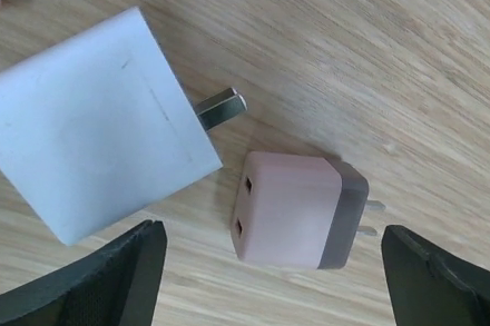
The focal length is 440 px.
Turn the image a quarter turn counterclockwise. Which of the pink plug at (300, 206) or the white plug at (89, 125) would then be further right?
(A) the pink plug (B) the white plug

(A) the pink plug

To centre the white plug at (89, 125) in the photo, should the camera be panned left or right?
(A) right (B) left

(B) left

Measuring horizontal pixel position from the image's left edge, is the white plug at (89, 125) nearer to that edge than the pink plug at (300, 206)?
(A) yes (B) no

(A) yes

